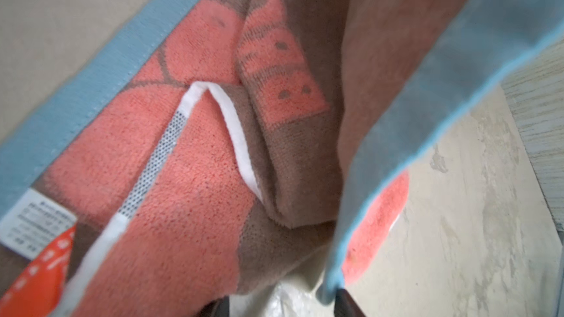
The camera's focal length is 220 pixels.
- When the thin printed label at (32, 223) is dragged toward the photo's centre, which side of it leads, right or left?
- right
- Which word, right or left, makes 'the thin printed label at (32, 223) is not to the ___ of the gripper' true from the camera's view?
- right
